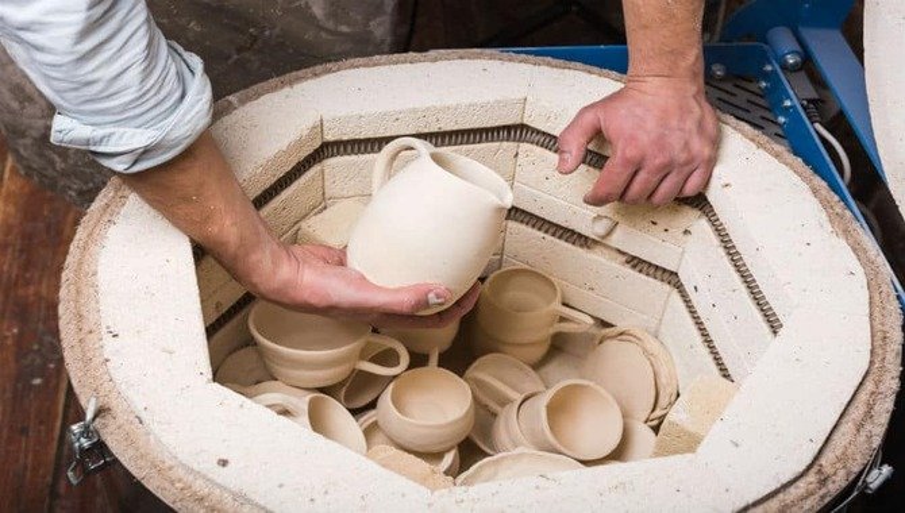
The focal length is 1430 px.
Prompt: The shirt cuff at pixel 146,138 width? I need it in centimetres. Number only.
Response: 13

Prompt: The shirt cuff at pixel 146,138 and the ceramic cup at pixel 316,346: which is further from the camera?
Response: ceramic cup

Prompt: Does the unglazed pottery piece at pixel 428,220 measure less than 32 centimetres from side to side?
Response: Yes.

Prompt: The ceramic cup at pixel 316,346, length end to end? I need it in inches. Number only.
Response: 6

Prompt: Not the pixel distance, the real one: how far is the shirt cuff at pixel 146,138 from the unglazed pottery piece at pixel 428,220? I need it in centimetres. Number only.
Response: 24

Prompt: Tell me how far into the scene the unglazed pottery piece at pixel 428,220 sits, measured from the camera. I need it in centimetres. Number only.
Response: 120

